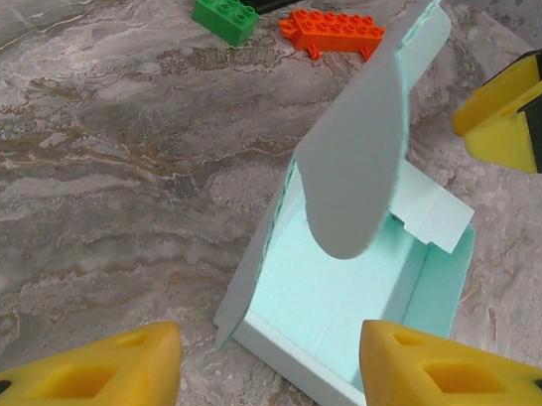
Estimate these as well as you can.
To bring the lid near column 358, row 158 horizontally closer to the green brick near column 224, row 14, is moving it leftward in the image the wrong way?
no
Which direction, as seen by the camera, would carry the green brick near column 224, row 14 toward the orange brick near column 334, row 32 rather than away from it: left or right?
right
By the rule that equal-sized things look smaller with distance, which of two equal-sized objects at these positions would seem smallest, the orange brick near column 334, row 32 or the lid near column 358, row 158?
the orange brick
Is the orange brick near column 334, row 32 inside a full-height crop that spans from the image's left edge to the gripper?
no
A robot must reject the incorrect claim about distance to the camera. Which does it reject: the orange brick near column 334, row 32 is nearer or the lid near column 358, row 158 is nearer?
the orange brick is nearer
